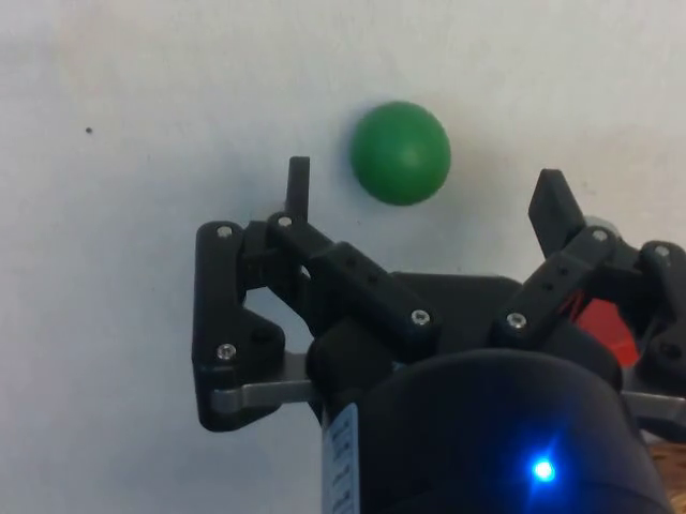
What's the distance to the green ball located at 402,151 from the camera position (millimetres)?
around 259 mm
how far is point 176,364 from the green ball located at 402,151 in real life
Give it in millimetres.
around 185 mm
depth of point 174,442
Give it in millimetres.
around 392 mm
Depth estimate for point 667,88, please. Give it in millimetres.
around 285 mm
